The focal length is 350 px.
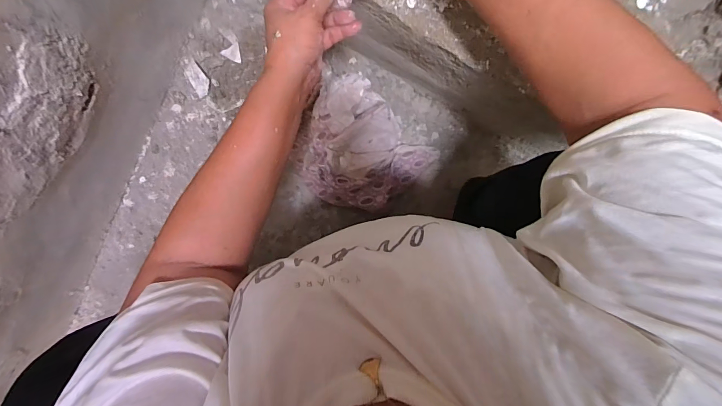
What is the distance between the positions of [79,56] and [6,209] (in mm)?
179

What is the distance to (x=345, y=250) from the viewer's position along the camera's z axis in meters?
0.30

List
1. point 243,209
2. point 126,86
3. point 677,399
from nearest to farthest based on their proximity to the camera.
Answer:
1. point 677,399
2. point 243,209
3. point 126,86

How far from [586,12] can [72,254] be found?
0.70m

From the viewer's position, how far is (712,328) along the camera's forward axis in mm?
163

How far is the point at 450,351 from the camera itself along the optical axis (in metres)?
0.21

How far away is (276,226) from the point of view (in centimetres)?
63.0

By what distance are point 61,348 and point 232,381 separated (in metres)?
0.24

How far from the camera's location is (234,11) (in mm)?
561

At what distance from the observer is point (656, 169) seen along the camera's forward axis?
0.22m

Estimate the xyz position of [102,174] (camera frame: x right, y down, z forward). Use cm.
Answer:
(-38.3, -4.2, 51.4)

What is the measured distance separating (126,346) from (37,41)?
0.29 m

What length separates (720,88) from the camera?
372 mm

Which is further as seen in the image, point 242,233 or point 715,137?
point 242,233

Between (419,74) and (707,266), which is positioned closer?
(707,266)

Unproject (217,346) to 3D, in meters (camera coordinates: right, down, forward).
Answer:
(-0.102, 0.102, 0.246)

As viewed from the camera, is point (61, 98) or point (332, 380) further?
point (61, 98)

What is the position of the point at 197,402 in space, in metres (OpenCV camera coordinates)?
(-0.101, 0.123, 0.213)

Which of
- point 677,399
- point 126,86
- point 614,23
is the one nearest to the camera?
point 677,399

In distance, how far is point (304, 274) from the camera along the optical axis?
0.28 metres

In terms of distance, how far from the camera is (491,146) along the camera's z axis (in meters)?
0.62

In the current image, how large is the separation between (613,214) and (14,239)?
0.58 m

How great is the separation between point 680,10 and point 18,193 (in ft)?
2.43
